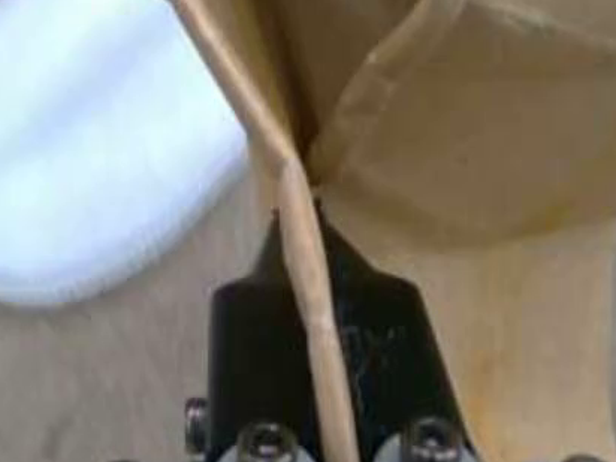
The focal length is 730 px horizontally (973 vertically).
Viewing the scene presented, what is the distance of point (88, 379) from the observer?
26.3cm

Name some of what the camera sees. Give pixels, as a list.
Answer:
- brown paper bag [476,29]

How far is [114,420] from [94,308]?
0.033m

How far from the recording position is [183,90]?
28.6cm

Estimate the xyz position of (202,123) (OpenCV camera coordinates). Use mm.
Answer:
(-42, -31, 282)

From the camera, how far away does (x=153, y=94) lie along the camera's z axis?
0.285 meters

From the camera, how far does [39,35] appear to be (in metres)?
0.292

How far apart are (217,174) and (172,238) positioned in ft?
0.083

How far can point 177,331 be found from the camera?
269 millimetres

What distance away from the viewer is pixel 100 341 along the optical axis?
26.6 centimetres

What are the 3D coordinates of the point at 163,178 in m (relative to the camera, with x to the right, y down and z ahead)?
(-0.056, -0.015, 0.276)

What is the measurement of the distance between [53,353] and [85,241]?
34 mm

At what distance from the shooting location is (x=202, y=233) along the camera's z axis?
0.910ft

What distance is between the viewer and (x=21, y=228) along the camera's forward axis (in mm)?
272
